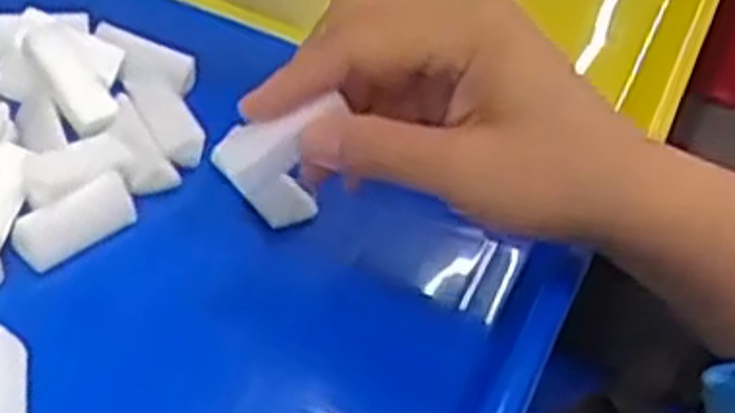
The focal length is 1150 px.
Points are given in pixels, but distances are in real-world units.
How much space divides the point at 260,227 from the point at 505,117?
0.396 ft

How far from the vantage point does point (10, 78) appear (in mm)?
458

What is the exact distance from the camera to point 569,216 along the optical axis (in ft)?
1.20

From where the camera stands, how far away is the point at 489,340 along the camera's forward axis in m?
0.42

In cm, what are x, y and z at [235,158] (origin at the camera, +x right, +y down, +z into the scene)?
(-4.4, -1.6, 38.5)

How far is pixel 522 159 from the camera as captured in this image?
0.36 meters

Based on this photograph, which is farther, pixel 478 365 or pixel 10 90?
pixel 10 90

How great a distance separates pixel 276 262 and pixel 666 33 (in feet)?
1.15

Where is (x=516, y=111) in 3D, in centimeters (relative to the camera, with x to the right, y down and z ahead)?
(4.4, -2.8, 35.6)

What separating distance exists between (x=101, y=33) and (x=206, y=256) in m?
0.11

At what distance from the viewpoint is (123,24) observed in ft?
1.60

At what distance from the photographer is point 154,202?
431mm

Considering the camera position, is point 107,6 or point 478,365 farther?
point 107,6

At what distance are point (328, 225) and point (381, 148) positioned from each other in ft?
0.26

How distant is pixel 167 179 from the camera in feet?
1.43

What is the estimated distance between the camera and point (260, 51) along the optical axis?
0.48 metres

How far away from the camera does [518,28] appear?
0.37 meters

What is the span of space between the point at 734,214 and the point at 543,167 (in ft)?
0.22

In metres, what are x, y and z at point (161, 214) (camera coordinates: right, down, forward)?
(-0.078, 0.003, 0.432)

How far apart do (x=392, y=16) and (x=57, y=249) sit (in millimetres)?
141
